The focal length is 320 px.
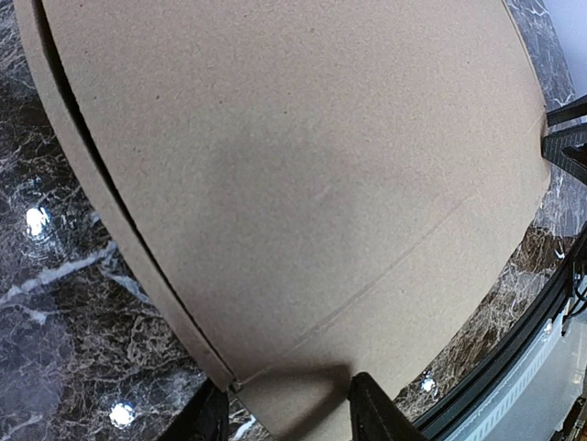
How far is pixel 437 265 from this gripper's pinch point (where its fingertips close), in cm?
6.7

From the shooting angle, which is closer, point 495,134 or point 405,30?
point 405,30

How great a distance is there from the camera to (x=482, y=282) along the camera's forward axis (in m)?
0.126

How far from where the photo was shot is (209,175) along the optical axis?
0.228 ft

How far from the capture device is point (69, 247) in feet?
0.355

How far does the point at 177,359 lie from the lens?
12.7 centimetres

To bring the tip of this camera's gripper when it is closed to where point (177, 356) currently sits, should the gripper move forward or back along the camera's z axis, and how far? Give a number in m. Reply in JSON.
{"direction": "forward", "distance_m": 0.034}

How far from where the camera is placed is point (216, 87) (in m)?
0.069

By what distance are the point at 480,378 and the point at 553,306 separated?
20.2cm

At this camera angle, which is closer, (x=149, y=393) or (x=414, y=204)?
(x=414, y=204)

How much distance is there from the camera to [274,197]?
0.077 metres

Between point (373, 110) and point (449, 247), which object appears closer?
point (373, 110)

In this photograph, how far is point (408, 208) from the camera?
97 mm

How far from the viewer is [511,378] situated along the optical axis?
255 millimetres

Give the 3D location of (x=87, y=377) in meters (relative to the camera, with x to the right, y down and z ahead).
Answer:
(-0.088, 0.069, 0.109)

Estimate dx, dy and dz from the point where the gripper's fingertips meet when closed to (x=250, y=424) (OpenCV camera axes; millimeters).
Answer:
(-21, 52, 48)

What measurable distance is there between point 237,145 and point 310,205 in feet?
0.079

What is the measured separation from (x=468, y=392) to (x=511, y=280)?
11.2 cm

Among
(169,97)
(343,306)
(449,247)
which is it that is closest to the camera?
(169,97)

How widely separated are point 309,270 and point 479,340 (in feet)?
0.756

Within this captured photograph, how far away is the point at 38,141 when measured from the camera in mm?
101

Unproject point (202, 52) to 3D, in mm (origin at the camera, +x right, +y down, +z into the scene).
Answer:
(-20, -40, 66)

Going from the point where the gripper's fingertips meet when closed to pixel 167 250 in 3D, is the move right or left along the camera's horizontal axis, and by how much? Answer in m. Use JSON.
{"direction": "left", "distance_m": 0.029}

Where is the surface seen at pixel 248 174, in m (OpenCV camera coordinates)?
(-0.009, -0.011, 0.073)

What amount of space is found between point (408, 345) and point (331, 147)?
76 millimetres

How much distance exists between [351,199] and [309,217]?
0.014m

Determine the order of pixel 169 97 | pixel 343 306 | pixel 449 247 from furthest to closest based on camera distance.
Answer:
pixel 449 247 > pixel 343 306 > pixel 169 97
